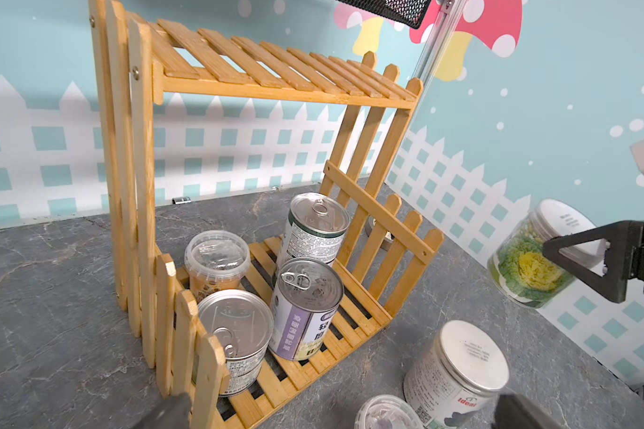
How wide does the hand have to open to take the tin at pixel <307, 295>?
64mm
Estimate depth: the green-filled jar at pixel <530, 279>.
367mm
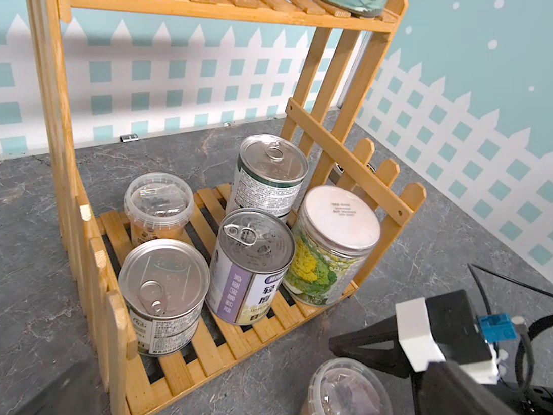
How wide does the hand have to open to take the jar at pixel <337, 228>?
74mm
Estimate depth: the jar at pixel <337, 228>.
332mm
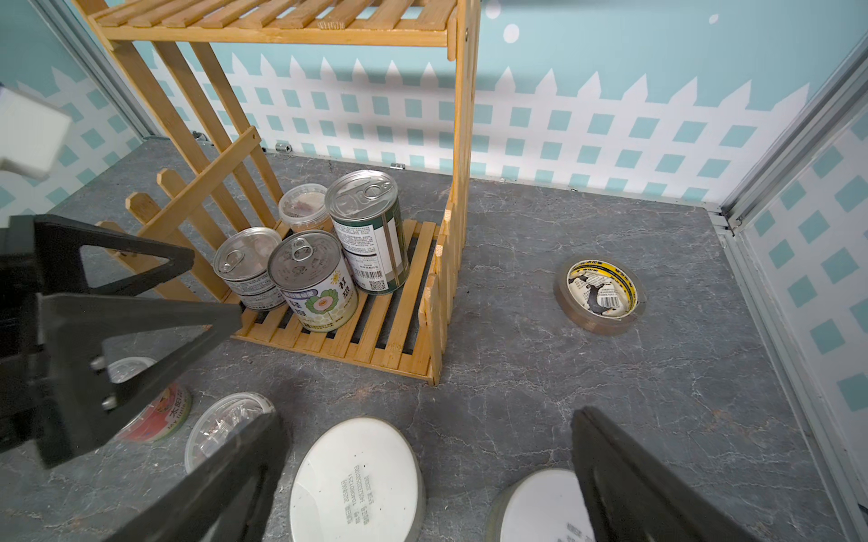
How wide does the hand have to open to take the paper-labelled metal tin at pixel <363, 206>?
67mm
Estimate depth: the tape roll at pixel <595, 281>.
394mm
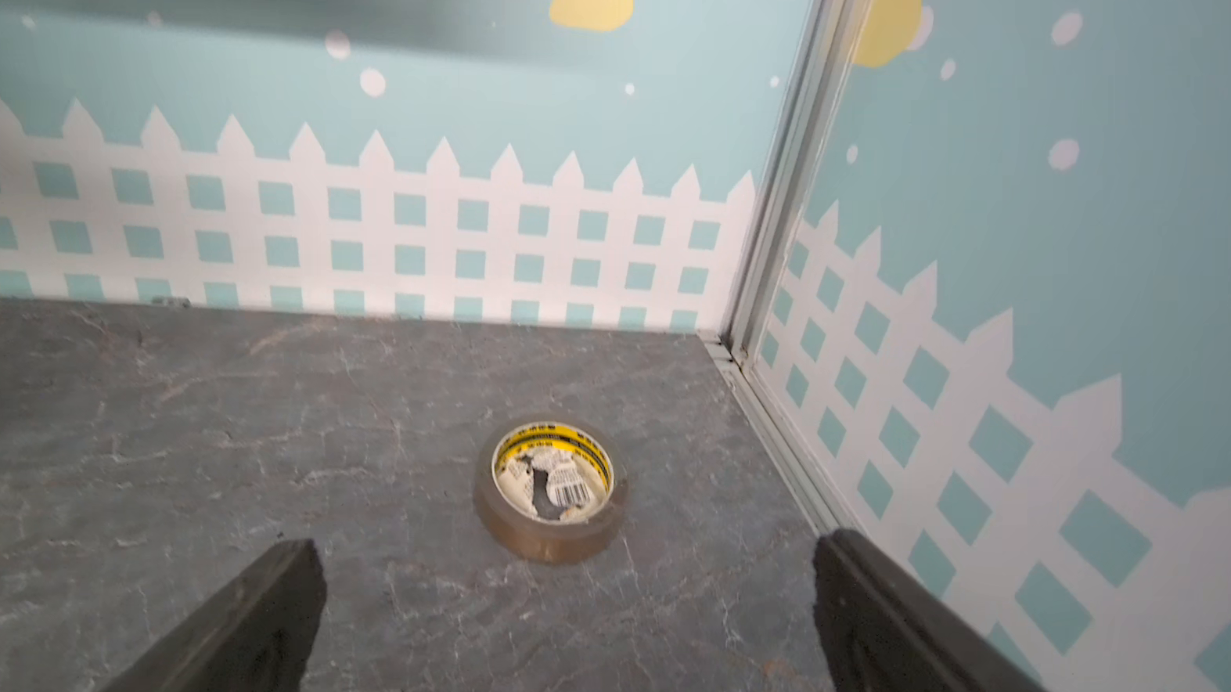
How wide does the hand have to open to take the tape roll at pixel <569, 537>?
99mm
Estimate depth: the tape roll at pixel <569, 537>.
308mm
